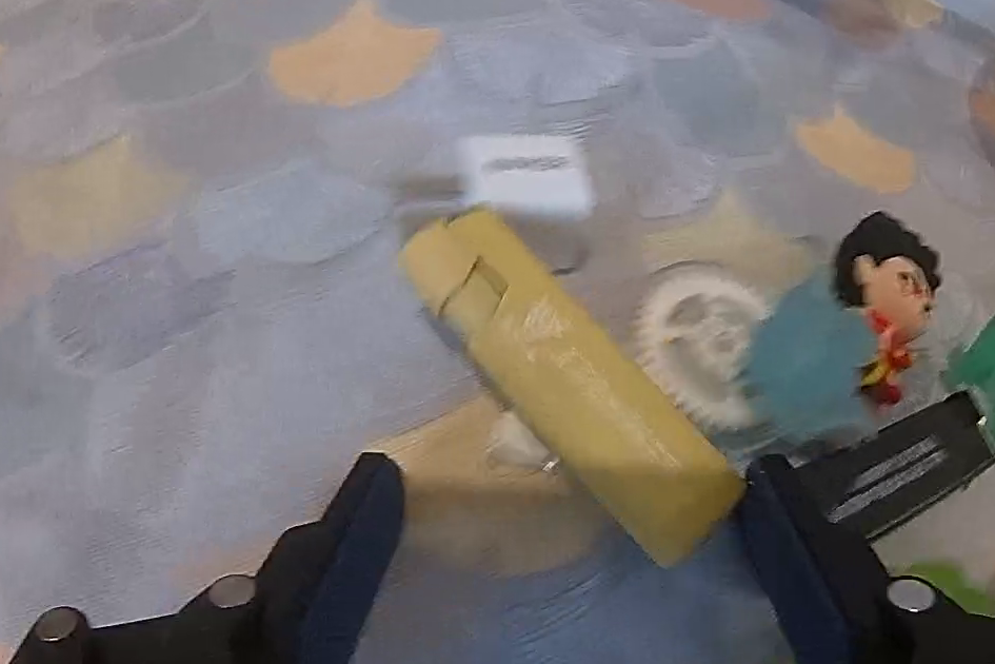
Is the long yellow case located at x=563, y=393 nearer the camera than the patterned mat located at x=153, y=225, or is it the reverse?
The long yellow case, it seems.
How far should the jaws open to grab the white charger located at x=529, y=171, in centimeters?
I'd say 3.1 cm.
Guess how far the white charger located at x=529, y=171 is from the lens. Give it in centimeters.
14.7 cm or so.
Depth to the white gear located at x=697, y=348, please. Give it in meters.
It's 0.144 m away.
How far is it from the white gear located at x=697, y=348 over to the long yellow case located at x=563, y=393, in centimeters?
Looks like 4.1 cm.
